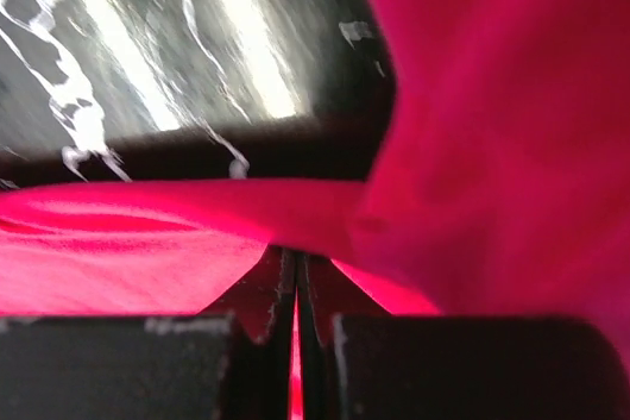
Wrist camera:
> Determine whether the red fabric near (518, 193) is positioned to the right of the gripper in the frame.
yes
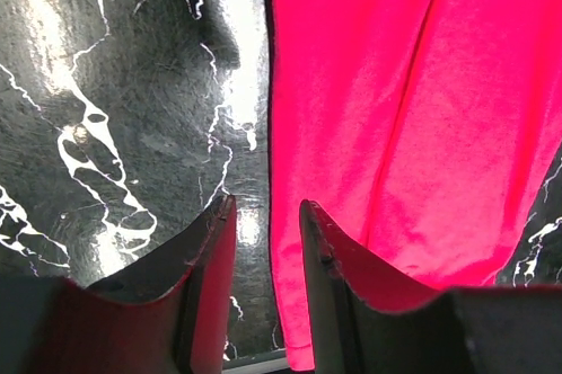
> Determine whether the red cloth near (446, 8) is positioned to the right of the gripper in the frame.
yes
